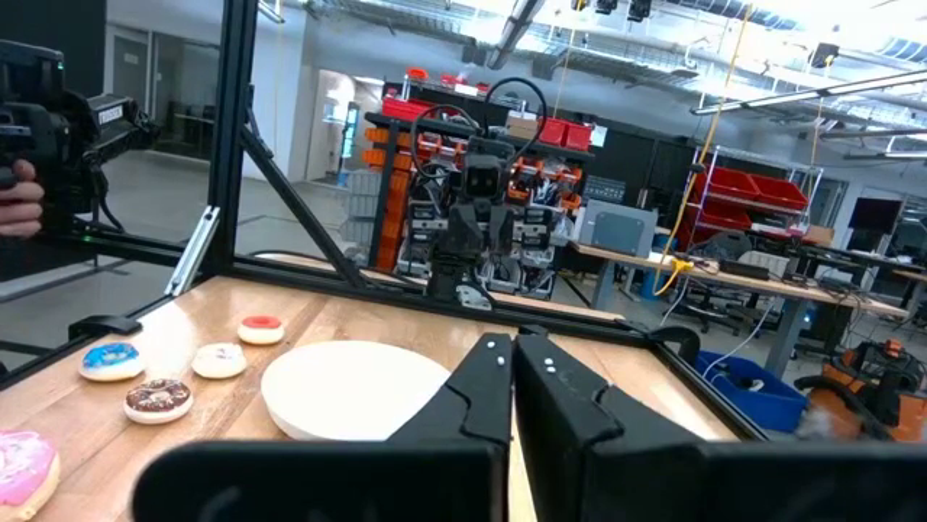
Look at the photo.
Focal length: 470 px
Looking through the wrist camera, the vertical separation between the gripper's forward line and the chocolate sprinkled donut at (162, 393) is 18.8 cm down.
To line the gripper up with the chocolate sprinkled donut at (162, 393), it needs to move 26.8 cm to the left.
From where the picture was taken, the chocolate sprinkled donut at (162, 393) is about 39.6 cm away.
